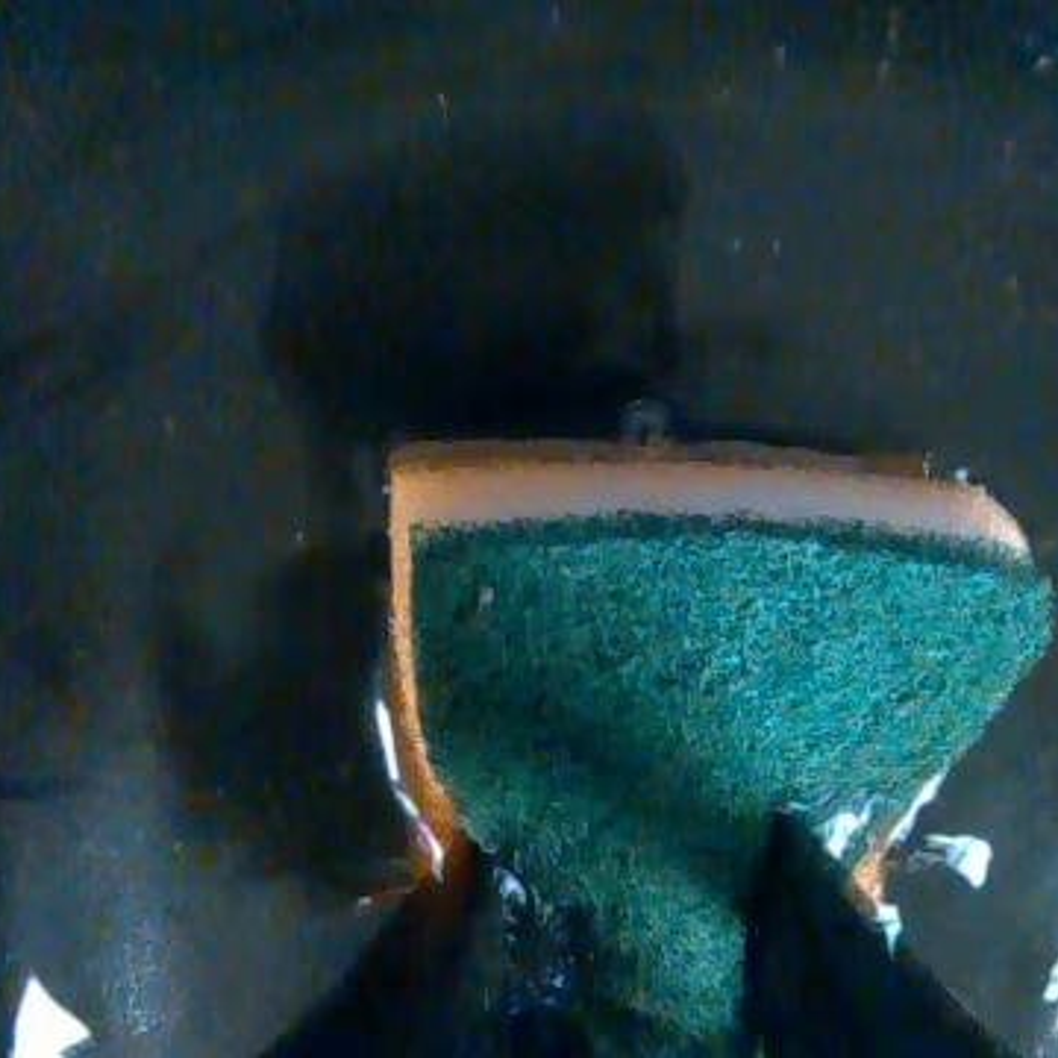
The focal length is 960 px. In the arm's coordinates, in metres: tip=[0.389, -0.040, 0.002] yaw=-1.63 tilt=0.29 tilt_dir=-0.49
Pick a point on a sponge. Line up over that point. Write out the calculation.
Sponge: pixel (700, 662)
Where the gripper would land: (635, 869)
Offset right in the image ≈ 0.004 m
Offset up in the image ≈ 0.025 m
Image right, in the arm's axes = (cos(yaw), sin(yaw)) = (cos(-1.63), sin(-1.63)) = (-0.059, -0.998)
Image up, in the arm's axes = (-sin(yaw), cos(yaw)) = (0.998, -0.059)
Move = offset right · image right + offset up · image up = 0.004 · (-0.059, -0.998) + 0.025 · (0.998, -0.059) = (0.025, -0.005) m
Target = tip + move = (0.389, -0.040) + (0.025, -0.005) = (0.414, -0.045) m
Length of the move = √(0.025² + (-0.005)²) = 0.025 m
Lined up before moving (within 0.02 m)? 0.025 ≥ 0.02, so no
